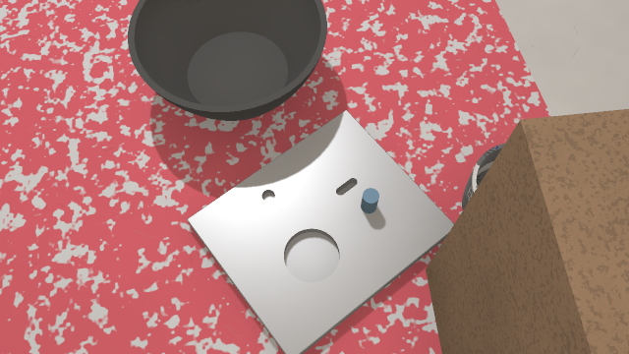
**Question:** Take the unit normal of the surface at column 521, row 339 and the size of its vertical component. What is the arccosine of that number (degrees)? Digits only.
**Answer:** 90

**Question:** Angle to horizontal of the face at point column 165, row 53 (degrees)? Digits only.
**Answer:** 62

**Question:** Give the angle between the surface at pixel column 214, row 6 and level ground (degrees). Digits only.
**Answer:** 61

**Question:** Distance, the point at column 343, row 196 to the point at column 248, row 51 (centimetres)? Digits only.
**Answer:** 13

